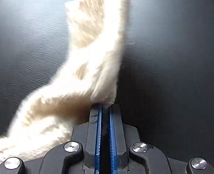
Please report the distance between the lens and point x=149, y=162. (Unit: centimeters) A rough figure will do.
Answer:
~7 cm
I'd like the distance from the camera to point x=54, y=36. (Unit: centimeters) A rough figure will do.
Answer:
~19 cm
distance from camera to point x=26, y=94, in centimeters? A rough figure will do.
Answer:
~17 cm
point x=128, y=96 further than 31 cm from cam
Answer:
nope
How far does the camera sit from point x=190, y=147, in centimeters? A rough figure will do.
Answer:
~12 cm
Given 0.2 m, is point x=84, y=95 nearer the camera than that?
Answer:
yep
